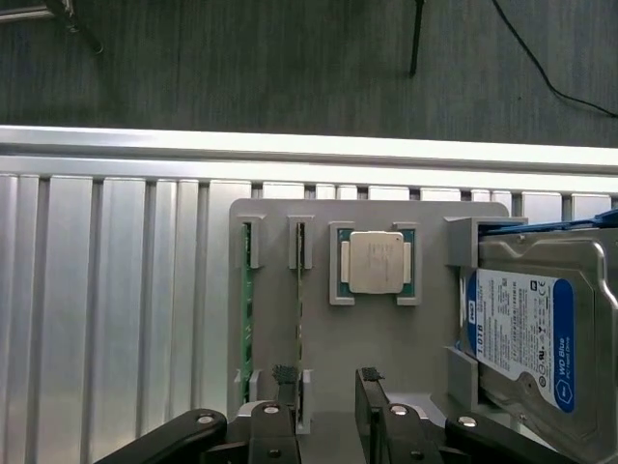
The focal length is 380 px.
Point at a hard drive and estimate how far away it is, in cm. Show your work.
Pixel: (539, 306)
Opposite edges: (539, 232), (539, 435)
Size in pixels = 435 - 232 = 203 px
Actual size ≈ 9.9 cm
Distance from the camera = focal length · actual size / size in pixels = 380 · 9.9 / 203 = 18.5 cm
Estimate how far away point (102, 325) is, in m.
0.28
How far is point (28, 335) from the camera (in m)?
0.28
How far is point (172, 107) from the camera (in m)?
1.11
